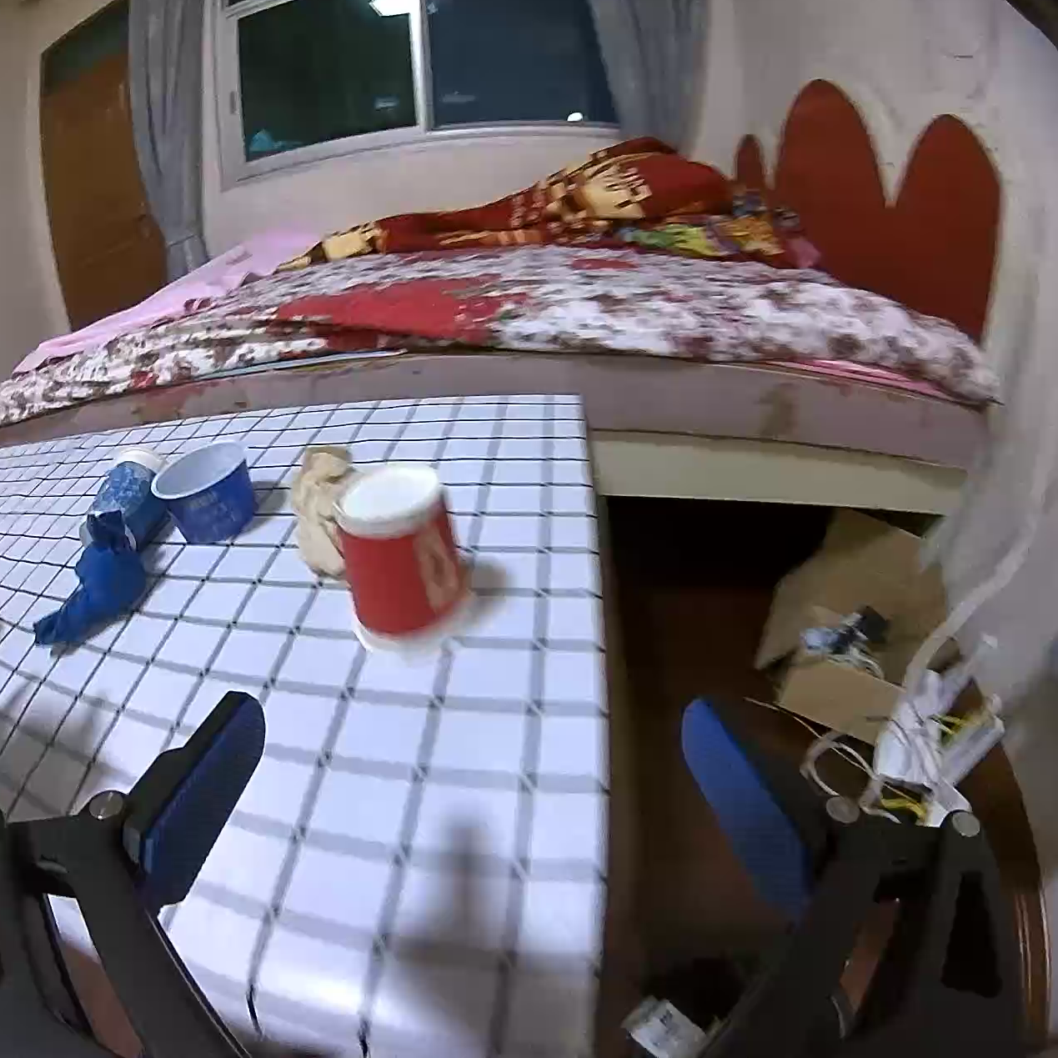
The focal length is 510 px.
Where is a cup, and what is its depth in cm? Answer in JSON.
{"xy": [393, 529], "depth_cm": 22.3}
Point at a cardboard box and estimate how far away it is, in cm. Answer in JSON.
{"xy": [866, 563], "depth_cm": 70.8}
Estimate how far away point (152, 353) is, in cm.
61.4
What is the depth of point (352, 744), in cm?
21.9
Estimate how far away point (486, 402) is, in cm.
51.4
